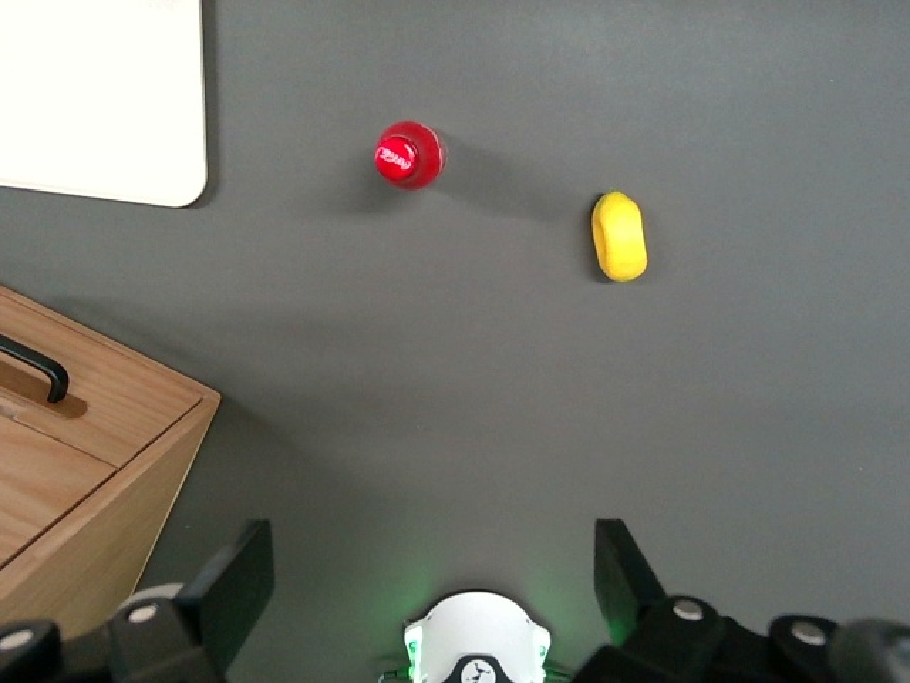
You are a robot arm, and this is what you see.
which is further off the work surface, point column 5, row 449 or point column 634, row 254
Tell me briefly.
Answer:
The one that's higher is point column 5, row 449.
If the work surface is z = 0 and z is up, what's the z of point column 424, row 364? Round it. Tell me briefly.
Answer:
Point column 424, row 364 is 0 inches above the work surface.
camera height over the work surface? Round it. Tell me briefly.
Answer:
The lens's height over the work surface is 21 inches.
